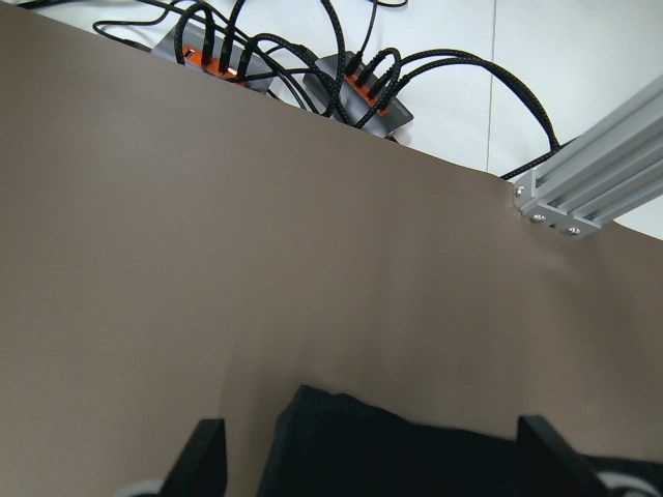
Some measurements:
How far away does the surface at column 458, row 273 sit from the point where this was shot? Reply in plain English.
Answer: About 351 mm.
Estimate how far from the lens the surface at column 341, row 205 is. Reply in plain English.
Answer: 342 mm from the camera.
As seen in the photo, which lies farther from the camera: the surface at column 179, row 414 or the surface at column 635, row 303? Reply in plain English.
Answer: Probably the surface at column 635, row 303.
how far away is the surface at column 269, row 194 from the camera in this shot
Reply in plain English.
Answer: That's 326 mm.
